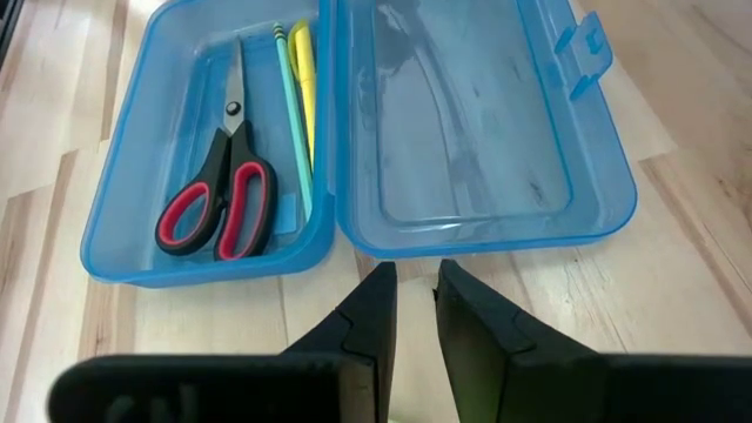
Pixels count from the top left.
How far is the fingertip position from the red-handled scissors at pixel (x=220, y=190) (centimetres)? Tell me briefly. Answer: 16.1 centimeters, roughly.
Side offset from my fingertips to the yellow marker-like stick at pixel (x=307, y=73) (centimetres)? Tell me briefly. Answer: Maybe 5.7 centimeters to the left.
To get my fingers lined up with the thin green pencil at pixel (x=291, y=108), which way and how far do I move sideways (centimetres)? Tell me briefly. Answer: Roughly 6.5 centimeters to the left.
